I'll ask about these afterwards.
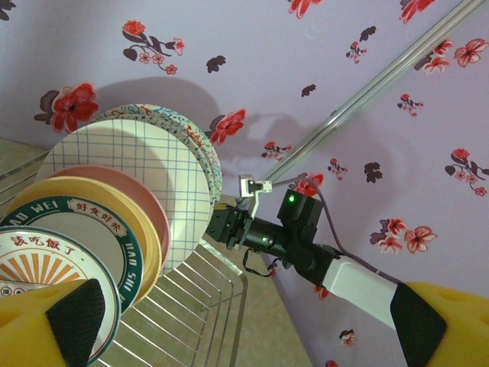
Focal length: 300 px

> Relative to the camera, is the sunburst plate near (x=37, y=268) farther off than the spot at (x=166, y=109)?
no
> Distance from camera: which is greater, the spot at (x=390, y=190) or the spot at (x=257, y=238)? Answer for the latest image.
the spot at (x=390, y=190)
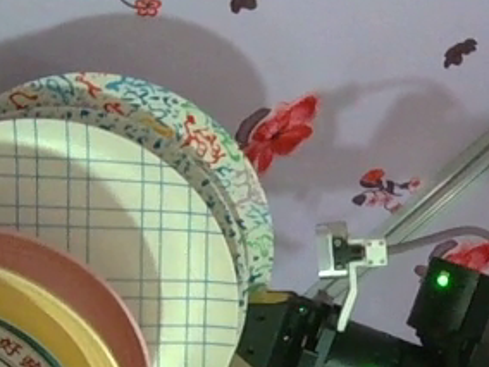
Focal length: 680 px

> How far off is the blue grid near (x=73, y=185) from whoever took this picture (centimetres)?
46.3 cm
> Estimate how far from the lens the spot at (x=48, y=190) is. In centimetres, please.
46.1 cm
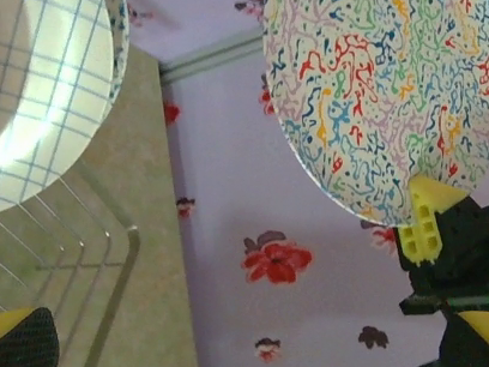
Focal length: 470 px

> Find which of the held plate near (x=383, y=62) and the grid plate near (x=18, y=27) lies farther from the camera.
the held plate
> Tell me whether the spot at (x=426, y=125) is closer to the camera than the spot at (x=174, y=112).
yes
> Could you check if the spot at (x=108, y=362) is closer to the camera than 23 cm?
no
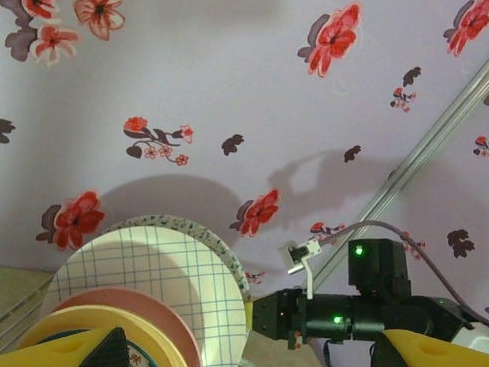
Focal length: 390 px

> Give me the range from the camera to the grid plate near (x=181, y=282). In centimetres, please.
49.7 cm
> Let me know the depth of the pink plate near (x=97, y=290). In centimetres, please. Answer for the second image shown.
39.3 cm
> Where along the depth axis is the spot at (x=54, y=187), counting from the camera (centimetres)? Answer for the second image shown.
46.2 cm
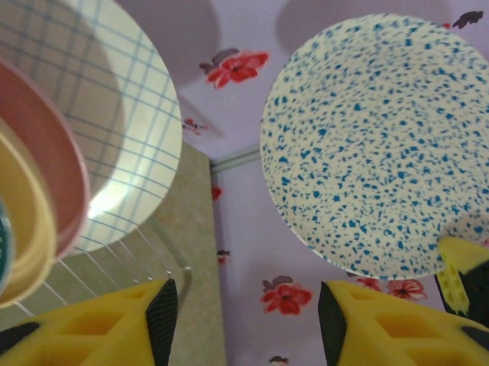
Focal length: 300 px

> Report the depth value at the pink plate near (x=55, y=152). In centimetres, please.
18.9 cm
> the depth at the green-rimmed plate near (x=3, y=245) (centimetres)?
19.0 cm
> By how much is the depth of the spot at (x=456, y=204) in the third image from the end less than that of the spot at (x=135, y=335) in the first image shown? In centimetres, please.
12.4 cm
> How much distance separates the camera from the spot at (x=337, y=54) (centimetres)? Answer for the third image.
33.1 cm
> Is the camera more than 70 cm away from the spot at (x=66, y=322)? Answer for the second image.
no
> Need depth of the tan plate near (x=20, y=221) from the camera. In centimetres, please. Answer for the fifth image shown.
18.7 cm
